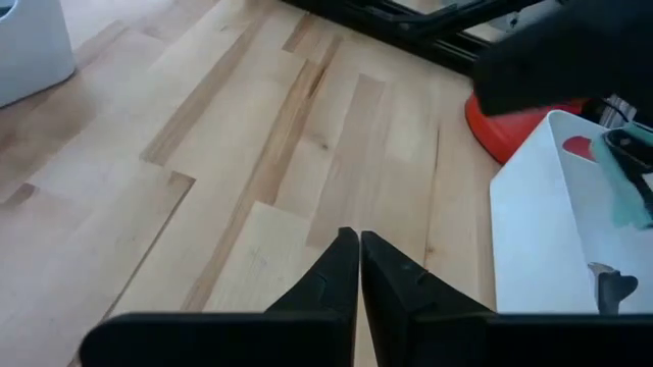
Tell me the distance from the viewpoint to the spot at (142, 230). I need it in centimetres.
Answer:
About 20.2 centimetres.
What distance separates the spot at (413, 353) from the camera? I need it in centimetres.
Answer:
That's 5.9 centimetres.
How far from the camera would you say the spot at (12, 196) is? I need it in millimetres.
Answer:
Close to 193 millimetres.
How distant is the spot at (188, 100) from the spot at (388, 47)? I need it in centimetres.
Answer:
My estimate is 24.8 centimetres.
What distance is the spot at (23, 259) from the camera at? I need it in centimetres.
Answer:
17.7 centimetres, roughly.
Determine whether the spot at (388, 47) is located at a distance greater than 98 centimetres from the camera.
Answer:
no
